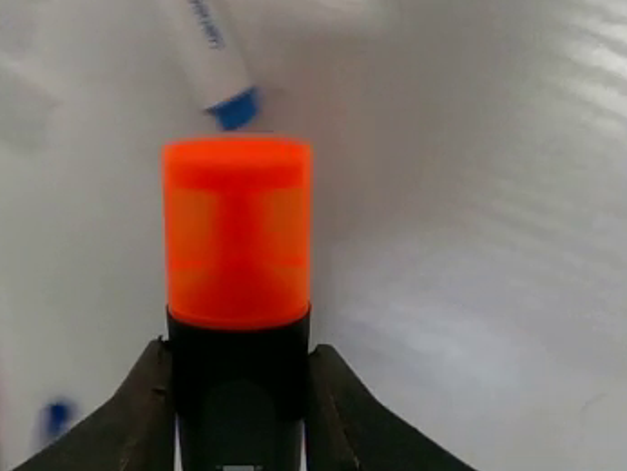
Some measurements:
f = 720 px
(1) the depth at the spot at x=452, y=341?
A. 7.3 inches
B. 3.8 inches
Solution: A
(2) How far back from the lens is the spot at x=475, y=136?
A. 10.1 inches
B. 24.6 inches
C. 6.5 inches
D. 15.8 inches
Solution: C
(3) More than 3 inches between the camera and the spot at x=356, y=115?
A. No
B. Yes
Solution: B
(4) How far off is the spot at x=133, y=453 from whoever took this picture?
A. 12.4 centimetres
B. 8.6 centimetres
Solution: B
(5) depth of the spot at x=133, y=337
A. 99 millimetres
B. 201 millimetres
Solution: B
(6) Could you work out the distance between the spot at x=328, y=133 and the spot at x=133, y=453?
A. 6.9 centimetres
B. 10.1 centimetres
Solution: B
